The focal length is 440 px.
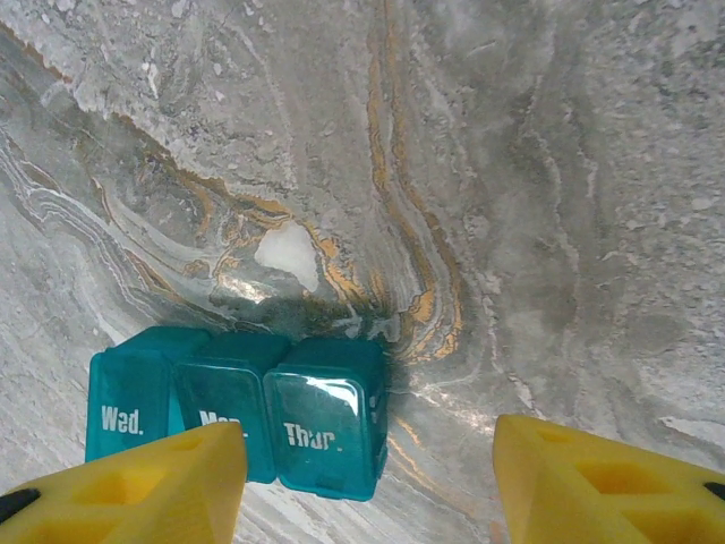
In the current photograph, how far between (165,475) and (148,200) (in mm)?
97

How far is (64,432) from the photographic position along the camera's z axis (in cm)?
18.9

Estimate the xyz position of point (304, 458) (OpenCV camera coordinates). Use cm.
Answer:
(-1.6, 5.1, 12.1)

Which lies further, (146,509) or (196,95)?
(196,95)

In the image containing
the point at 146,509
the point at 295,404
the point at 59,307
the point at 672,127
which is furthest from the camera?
the point at 59,307

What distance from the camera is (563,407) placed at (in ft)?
0.394

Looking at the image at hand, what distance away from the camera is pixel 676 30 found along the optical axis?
3.50 inches

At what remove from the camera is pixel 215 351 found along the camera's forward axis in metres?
0.127

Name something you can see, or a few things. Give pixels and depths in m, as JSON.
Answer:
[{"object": "teal pill box", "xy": [245, 397], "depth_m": 0.121}]

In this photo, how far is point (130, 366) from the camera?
12.8 centimetres

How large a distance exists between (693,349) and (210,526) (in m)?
0.113

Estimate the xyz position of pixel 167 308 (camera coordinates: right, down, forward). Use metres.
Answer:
(-0.067, 0.012, 0.150)

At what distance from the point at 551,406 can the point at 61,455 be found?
204 mm

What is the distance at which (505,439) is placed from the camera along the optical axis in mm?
86

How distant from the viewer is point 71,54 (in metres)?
0.131

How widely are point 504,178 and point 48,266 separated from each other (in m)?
0.161

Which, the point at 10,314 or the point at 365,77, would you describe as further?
the point at 10,314

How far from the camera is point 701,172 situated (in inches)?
3.74
